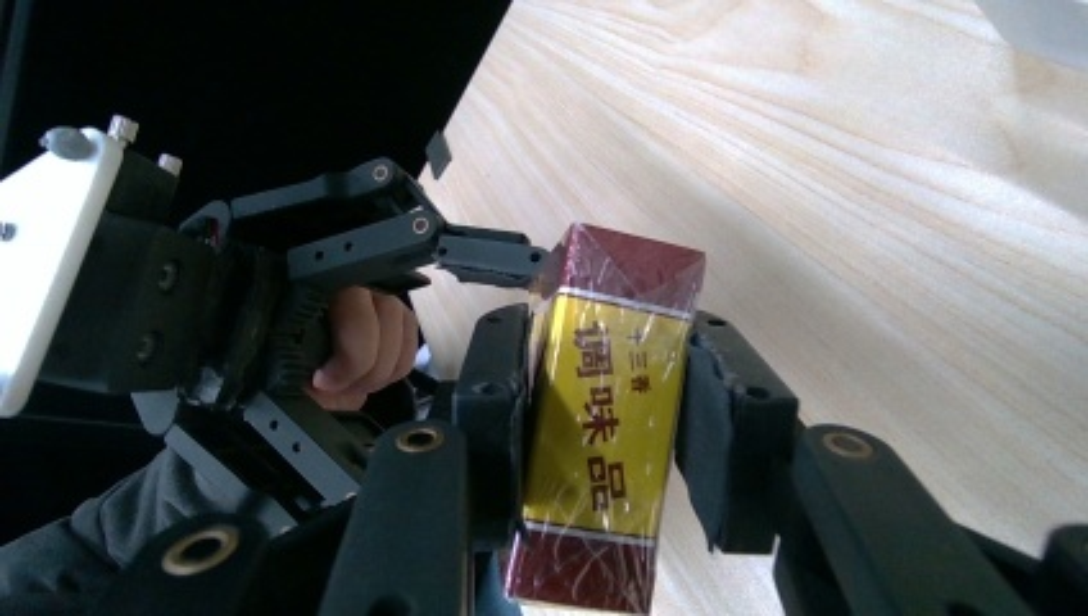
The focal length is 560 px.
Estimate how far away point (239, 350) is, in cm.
16.5
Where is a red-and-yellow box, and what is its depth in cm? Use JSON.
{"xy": [622, 286], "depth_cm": 9.1}
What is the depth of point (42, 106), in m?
0.78
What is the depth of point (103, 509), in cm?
36.2
